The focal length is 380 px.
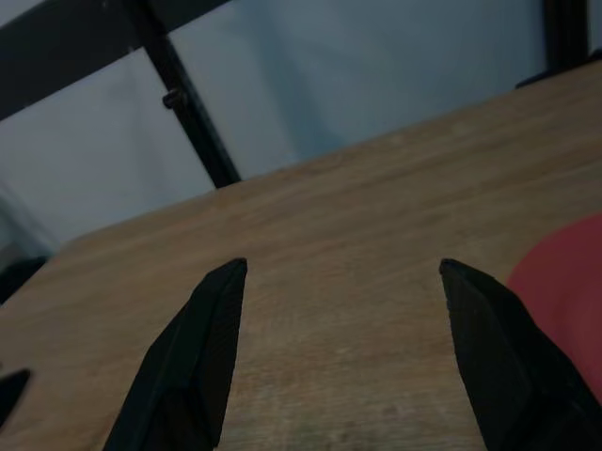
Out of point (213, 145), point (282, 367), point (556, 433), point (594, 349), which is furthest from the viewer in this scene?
point (213, 145)

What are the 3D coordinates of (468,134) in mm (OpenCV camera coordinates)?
(201, -102, 449)

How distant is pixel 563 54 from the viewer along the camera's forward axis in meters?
0.750

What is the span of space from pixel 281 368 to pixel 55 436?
0.630 feet

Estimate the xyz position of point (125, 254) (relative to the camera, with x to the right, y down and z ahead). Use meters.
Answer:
(-0.259, 0.049, 0.570)

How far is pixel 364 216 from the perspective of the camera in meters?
0.392

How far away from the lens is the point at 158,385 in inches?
2.52

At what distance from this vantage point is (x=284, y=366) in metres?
0.265

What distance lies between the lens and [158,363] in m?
0.069

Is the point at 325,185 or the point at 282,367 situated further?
the point at 325,185

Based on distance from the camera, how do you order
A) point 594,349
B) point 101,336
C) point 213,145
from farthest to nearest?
point 213,145, point 101,336, point 594,349

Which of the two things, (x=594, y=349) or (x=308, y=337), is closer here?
(x=594, y=349)

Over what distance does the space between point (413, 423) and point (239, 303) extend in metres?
0.152

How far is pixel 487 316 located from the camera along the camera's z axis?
0.081 meters

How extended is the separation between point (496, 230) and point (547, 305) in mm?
92

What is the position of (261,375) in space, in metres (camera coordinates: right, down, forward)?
(-0.026, 0.108, 0.266)

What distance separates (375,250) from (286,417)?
0.526ft

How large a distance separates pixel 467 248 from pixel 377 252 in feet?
0.244

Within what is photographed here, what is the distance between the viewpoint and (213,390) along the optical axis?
7.5cm

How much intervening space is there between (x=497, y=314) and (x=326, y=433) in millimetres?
169

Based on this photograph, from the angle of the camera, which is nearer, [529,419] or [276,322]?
[529,419]

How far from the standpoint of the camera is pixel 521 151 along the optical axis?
0.374m

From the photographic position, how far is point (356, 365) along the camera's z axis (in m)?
0.243
